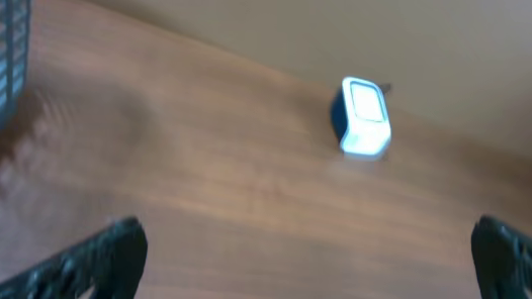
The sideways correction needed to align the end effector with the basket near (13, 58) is 29.7 centimeters left.
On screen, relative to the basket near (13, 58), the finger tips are lower.
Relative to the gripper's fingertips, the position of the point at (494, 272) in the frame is lower.
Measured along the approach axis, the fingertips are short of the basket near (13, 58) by 24.6 centimeters.
